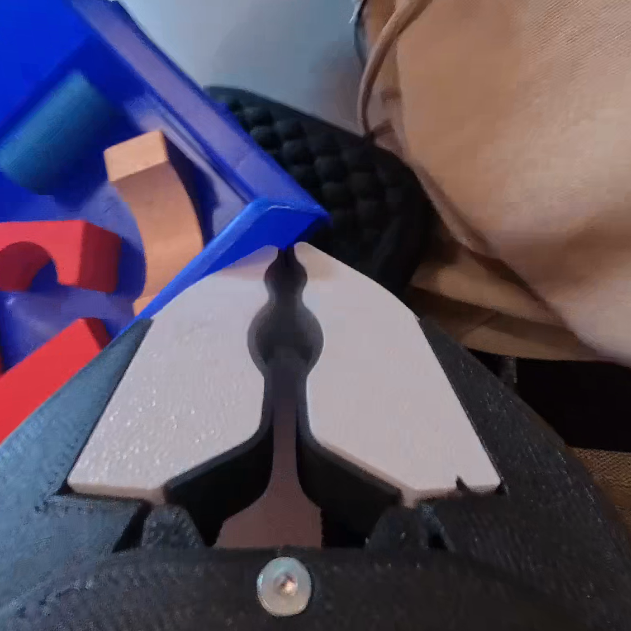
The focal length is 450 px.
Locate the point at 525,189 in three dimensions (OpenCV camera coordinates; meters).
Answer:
(0.076, -0.047, 0.167)

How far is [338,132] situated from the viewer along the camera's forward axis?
0.252 m

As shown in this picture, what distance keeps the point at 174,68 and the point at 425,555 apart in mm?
167

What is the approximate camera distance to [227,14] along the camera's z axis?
29.8 cm

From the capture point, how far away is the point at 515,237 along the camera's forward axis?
176 mm

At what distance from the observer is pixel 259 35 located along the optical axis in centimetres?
29.2

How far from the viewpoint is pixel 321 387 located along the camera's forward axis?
81mm

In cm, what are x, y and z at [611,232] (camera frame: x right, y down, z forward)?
(9.5, -2.8, 14.9)

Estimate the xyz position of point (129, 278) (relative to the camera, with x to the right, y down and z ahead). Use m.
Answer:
(-0.094, -0.020, 0.221)

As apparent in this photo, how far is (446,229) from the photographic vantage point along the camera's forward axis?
25.3cm

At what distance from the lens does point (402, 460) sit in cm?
7.1

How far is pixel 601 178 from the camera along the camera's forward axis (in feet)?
0.476

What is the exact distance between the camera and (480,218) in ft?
0.606
